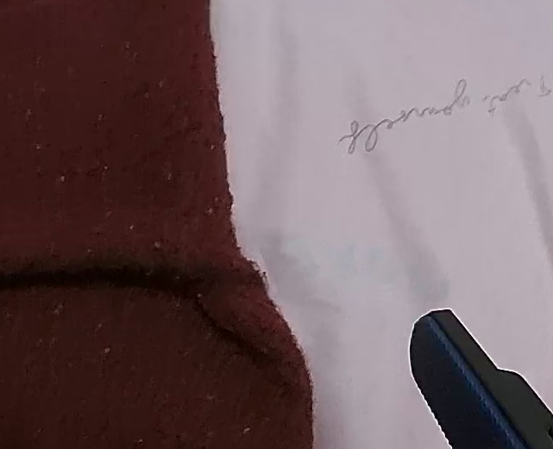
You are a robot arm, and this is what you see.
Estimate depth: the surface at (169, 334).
18.4 centimeters

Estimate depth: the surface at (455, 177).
23.8 centimeters

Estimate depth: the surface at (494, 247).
22.6 centimeters

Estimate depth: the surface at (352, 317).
20.4 centimeters

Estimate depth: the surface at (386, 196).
22.9 centimeters

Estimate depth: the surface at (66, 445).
16.1 centimeters

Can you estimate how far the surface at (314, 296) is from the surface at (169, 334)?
5.7 centimeters

